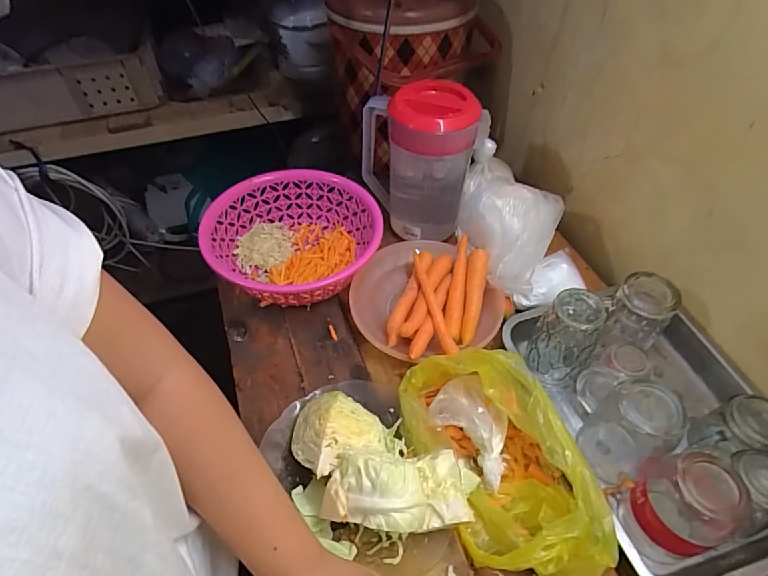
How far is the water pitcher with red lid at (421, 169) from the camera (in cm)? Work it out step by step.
Opposite edges: (422, 79), (421, 240)
Real size: about 25.0 cm
Size in pixels = sqrt((422 - 421)^2 + (240 - 79)^2) = 161 px
Focal length: about 450 px
Depth = focal length * real size / size in pixels = 450 * 25.0 / 161 = 69.9 cm
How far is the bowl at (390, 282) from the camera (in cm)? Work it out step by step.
Opposite edges: (348, 300), (505, 300)
Real size: about 22.8 cm
Size in pixels = 505 - 348 = 157 px
Depth = focal length * real size / size in pixels = 450 * 22.8 / 157 = 65.4 cm
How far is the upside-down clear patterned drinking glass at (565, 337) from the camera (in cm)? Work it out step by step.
Opposite edges: (588, 291), (541, 382)
Real size: about 12.8 cm
Size in pixels = sqrt((588 - 541)^2 + (382 - 291)^2) = 102 px
Depth = focal length * real size / size in pixels = 450 * 12.8 / 102 = 56.5 cm
